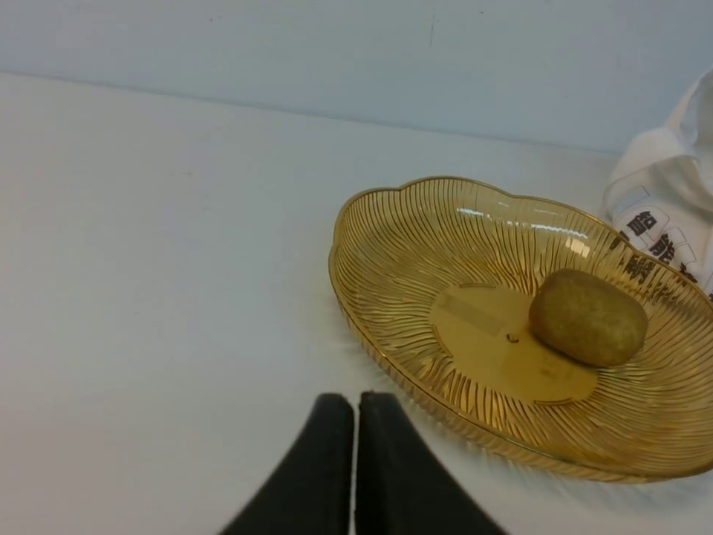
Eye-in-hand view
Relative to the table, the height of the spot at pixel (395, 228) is 2.4 cm.
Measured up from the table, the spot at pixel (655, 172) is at 8.3 cm.
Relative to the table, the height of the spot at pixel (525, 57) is 8.6 cm.
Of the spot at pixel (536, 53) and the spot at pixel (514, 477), the spot at pixel (514, 477) is lower.
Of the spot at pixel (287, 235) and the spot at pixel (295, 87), the spot at pixel (295, 87) is higher.
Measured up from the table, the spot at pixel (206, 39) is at 4.9 cm.
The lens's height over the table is 24.7 cm.
